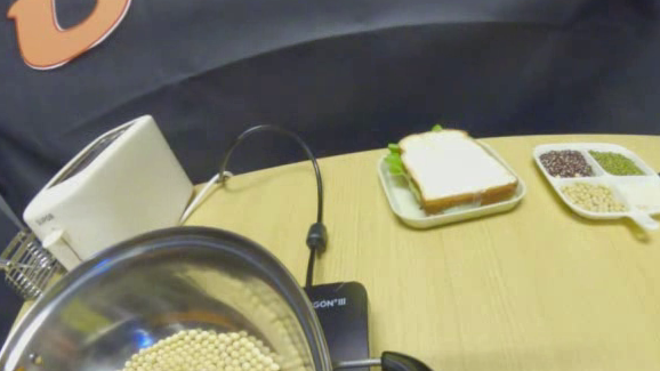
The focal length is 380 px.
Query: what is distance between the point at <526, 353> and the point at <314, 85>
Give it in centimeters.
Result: 52.7 cm.
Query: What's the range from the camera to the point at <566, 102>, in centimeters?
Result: 56.8 cm.
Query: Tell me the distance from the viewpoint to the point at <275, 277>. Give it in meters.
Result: 0.170 m.
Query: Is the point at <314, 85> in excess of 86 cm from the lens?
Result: No.
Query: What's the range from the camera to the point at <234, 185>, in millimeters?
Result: 557 mm.
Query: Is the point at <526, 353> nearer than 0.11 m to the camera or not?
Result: No.
